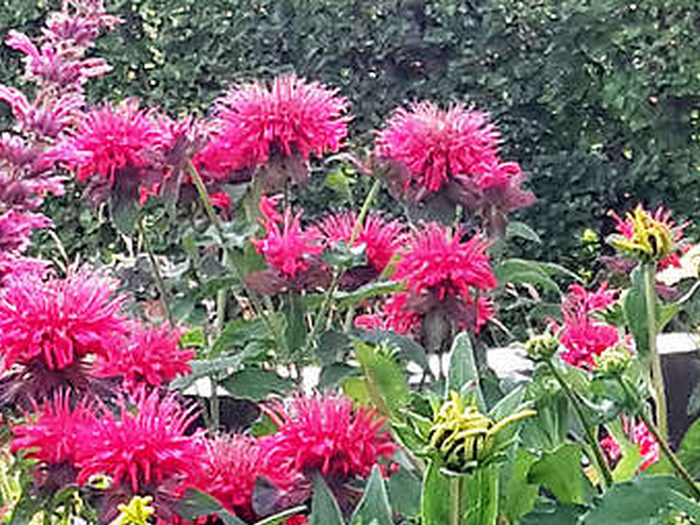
(1) What is the direct line distance between the spot at pixel <215, 495> and the magenta flower head at <449, 160>? In inches, please.
Solution: 11
(2) Can you tell me which is farther away, the spot at pixel <147, 162> or the spot at pixel <215, 495>?
Solution: spot at pixel <147, 162>
(3) If I'm looking through this camera, how far away is the magenta flower head at <449, 160>? In inches, please.
Solution: 47
(4) Length of the straight line joining the spot at pixel <29, 302> and the spot at pixel <147, 162>? In inches, please.
Solution: 10
